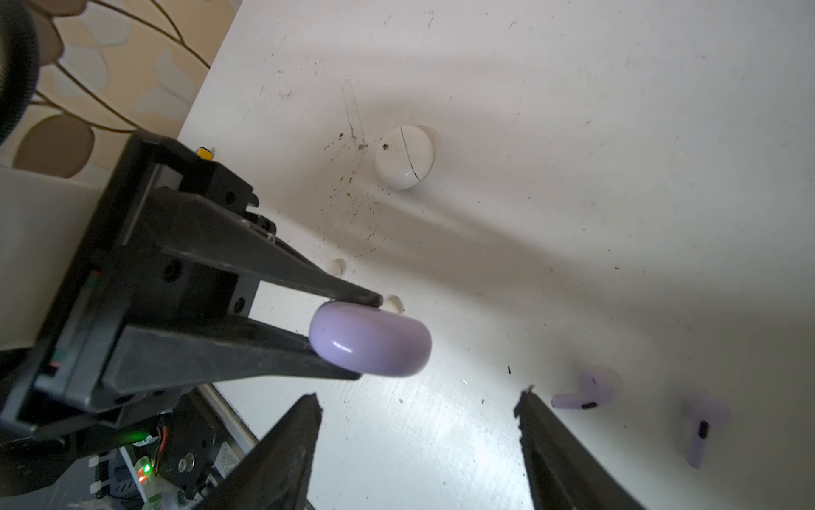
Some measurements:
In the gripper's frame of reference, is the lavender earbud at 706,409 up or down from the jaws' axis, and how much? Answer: Go 0.046 metres down.
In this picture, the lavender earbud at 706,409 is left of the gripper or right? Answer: Confirmed: right.
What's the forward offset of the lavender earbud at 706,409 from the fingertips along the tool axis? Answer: That'd be 0.030 metres.
